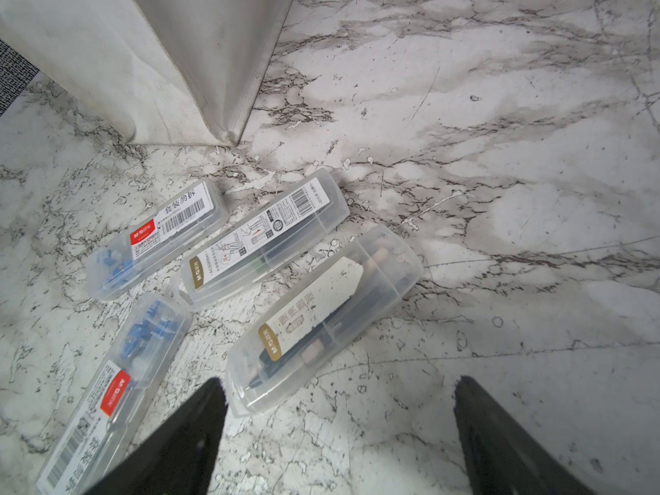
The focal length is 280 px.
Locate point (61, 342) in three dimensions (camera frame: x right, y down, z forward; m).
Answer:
(-0.226, 0.074, 0.243)

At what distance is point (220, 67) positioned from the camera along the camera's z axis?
0.242 meters

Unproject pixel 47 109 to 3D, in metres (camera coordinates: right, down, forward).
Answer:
(-0.404, -0.185, 0.403)

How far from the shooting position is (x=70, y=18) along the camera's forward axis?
0.213 m

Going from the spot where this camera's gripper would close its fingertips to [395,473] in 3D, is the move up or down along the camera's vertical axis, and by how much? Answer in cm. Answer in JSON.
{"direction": "down", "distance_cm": 6.0}

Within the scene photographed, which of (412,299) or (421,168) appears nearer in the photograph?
(412,299)

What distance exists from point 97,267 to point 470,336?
0.940 feet

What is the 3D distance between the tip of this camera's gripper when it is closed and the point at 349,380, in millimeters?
76

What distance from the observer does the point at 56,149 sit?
35.5 centimetres

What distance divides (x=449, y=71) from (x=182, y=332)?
283 millimetres

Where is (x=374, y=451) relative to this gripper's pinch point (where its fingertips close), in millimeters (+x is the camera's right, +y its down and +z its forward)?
(21, 54, 54)

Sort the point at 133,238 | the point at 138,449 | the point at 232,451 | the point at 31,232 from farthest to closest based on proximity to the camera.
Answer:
the point at 31,232 → the point at 133,238 → the point at 232,451 → the point at 138,449

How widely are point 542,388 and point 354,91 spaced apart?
24.0 cm

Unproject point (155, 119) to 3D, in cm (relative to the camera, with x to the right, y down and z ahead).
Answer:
(-17.1, -11.9, 27.6)

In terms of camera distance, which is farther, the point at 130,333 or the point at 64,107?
the point at 64,107

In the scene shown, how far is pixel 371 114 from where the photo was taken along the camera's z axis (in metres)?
0.230

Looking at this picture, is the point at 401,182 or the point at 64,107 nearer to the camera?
the point at 401,182

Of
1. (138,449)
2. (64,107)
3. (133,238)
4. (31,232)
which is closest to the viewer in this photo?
(138,449)

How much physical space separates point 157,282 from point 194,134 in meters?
0.131

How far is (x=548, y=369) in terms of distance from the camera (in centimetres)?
14.0

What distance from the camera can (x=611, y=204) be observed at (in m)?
0.156

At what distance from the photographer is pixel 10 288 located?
28.6 cm

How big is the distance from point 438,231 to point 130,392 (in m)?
0.226

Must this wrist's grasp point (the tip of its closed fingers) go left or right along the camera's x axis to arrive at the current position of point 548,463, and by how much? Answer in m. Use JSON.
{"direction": "right", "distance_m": 0.044}

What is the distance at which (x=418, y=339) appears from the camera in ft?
0.535

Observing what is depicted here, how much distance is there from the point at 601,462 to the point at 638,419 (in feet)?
0.083

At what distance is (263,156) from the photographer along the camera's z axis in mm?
249
